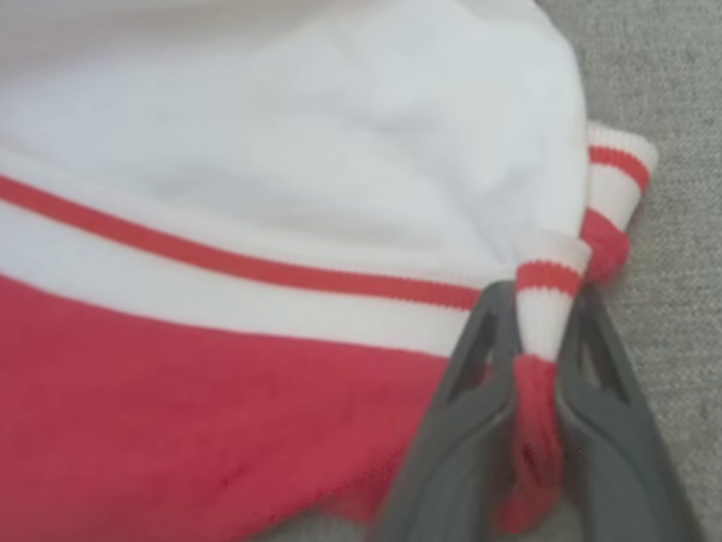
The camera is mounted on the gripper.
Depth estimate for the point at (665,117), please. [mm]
119 millimetres
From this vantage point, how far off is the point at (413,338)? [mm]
109 millimetres
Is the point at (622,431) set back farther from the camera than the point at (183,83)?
no
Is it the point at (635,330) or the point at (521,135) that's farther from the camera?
the point at (521,135)
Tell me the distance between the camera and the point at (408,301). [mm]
113 millimetres
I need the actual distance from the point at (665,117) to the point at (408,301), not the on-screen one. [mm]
58 millimetres
